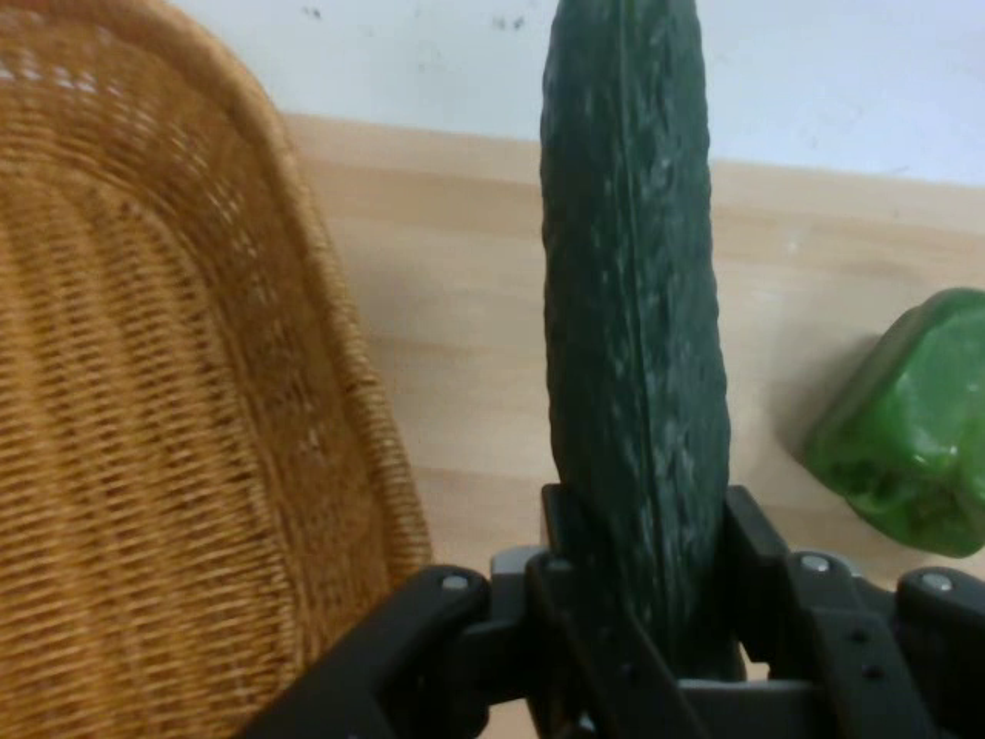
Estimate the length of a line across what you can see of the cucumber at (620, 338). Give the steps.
Physical size ≈ 3.0 cm
Edges: (547, 343), (718, 333)
Apparent size = √((718 - 547)² + (343 - 333)²) = 171 px
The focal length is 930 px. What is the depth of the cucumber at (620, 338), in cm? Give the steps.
Distance = focal length × physical size / apparent size = 930 × 3.0 / 171 = 16.3 cm
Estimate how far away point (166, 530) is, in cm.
31.4
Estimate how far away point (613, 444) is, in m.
0.157
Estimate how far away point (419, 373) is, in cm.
34.2
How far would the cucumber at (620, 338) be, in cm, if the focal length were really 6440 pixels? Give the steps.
Distance = focal length × physical size / apparent size = 6440 × 3.0 / 171 = 113.0 cm
